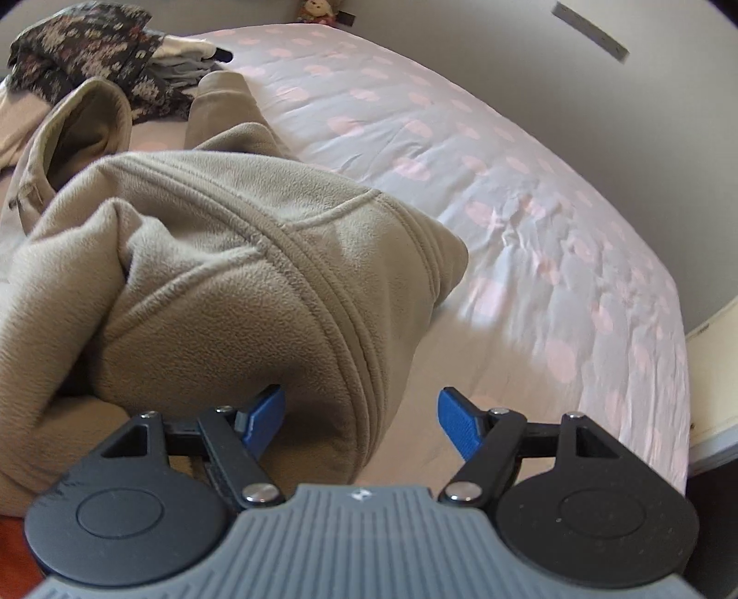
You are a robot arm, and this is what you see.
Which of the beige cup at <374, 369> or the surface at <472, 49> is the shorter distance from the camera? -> not visible
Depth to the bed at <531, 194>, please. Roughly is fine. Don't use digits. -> twenty-six inches
